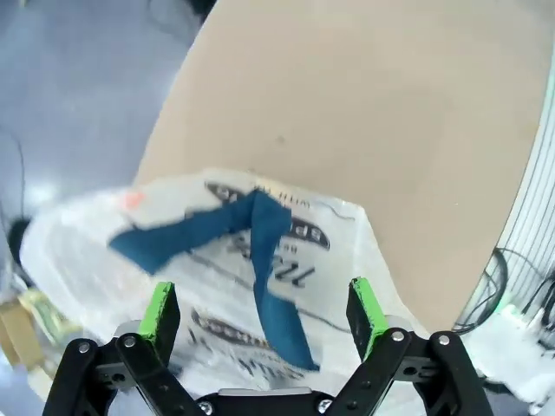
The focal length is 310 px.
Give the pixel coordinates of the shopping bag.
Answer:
[218, 261]

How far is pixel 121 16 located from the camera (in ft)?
4.178

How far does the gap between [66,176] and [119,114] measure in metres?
0.452

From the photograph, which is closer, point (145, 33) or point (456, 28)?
point (456, 28)

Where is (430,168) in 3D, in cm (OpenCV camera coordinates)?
(23.8, -6.7, 44.4)

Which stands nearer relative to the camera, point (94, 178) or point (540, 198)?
point (540, 198)

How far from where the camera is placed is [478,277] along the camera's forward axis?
1.519 feet

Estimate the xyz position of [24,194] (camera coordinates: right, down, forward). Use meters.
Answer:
(-1.485, -0.100, 1.427)

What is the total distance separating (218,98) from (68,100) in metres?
1.422

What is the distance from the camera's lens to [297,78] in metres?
0.437

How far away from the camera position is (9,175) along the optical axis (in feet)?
4.660

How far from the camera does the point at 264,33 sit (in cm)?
42.9

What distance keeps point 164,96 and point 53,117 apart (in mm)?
703

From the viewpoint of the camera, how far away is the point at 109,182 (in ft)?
4.544

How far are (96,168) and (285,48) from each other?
1.314 m

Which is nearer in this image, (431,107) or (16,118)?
(431,107)

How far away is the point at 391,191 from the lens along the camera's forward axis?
17.81 inches

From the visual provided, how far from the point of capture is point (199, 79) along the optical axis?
17.53 inches
